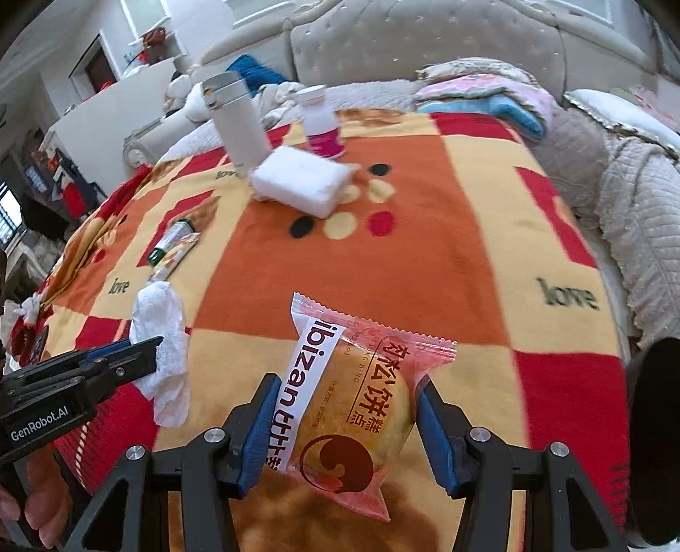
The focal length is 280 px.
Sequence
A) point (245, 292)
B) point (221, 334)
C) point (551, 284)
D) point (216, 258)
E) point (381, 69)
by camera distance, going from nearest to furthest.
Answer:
point (551, 284)
point (221, 334)
point (245, 292)
point (216, 258)
point (381, 69)

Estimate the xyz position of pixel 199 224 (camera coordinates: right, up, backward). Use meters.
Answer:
(-0.187, 0.073, -0.343)

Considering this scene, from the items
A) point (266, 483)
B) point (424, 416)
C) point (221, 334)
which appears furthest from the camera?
point (221, 334)

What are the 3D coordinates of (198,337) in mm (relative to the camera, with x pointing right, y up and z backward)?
(-121, -50, -217)

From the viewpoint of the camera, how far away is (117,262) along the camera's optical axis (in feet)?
1.19

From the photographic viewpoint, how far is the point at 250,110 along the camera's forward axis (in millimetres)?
337

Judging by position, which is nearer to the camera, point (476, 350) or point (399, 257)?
point (476, 350)

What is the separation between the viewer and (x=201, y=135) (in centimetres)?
122.5

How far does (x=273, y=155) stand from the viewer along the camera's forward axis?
275 mm

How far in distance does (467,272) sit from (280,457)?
17.3 cm

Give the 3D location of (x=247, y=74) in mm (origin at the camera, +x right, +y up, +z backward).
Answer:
(-544, 1235, -1323)

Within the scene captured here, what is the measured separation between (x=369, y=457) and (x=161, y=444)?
0.577ft

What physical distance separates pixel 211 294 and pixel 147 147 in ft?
5.43

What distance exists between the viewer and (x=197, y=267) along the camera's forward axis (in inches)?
11.09

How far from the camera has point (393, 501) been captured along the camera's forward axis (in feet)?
0.36

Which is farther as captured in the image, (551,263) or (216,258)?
(216,258)

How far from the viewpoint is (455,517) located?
0.09 metres

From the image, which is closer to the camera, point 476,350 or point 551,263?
point 476,350

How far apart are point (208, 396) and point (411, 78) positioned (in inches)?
60.28

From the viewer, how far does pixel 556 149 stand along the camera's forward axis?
68.4 cm

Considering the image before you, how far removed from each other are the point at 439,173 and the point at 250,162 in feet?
0.86

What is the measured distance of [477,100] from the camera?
27.56 inches

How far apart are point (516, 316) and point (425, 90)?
96.1cm
